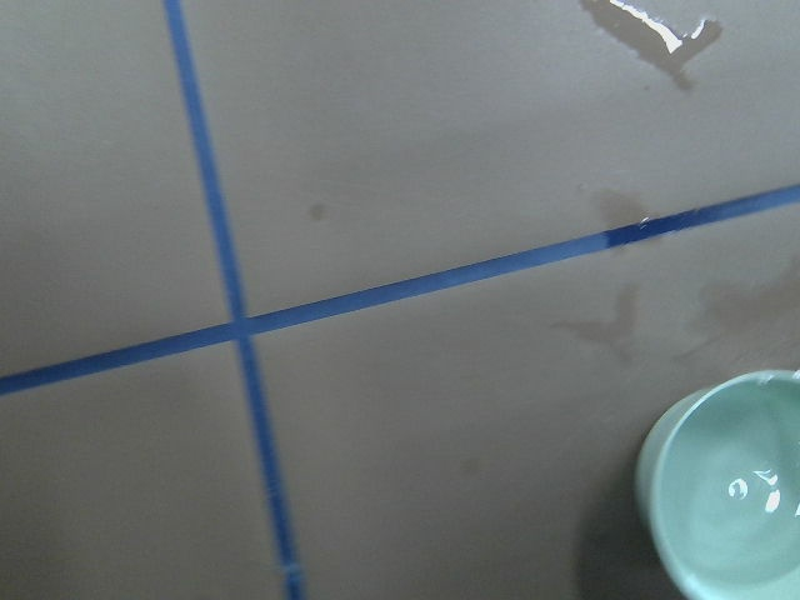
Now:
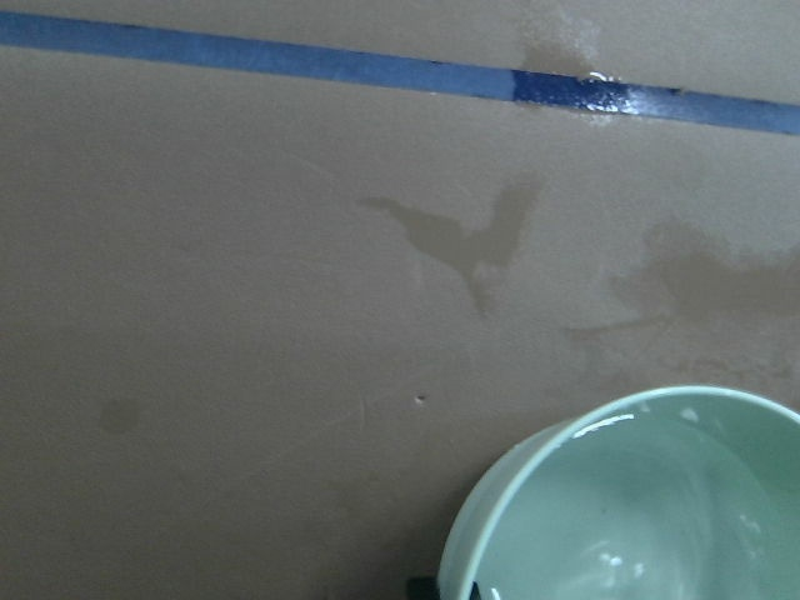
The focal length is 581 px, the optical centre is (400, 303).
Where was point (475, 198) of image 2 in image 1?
[605, 306]
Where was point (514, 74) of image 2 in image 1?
[605, 233]
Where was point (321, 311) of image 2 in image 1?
[547, 388]
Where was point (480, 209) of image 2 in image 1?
[609, 311]
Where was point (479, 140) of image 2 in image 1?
[598, 275]
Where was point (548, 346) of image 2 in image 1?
[665, 370]
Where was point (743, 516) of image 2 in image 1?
out of view
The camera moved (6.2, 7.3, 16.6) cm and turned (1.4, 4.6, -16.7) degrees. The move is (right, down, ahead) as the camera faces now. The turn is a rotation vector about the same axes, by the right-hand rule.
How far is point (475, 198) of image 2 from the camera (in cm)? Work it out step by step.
In image 1: (605, 306)
Lens distortion: small
Corrected for the turn = (605, 306) rotated by (-1.4, -4.6, 16.7) degrees = (544, 371)
Shift in y = 371 - 198 = 173 px
Pixels from centre = 371 - 303 = 68 px
Depth = (focal length * move down - pixels from centre * move ahead) / shift = (581 * 7.3 - 68 * 16.6) / 173 = (4241.3 - 1128.8) / 173 = 3112.5 / 173 = 18.0 cm
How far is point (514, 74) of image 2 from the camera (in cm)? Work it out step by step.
In image 1: (605, 233)
Lens distortion: small
Corrected for the turn = (605, 233) rotated by (-1.4, -4.6, 16.7) degrees = (563, 302)
Shift in y = 302 - 74 = 228 px
Pixels from centre = 302 - 303 = -1 px
Depth = (focal length * move down - pixels from centre * move ahead) / shift = (581 * 7.3 - (-1) * 16.6) / 228 = (4241.3 - (-16.6)) / 228 = 4257.9 / 228 = 18.7 cm
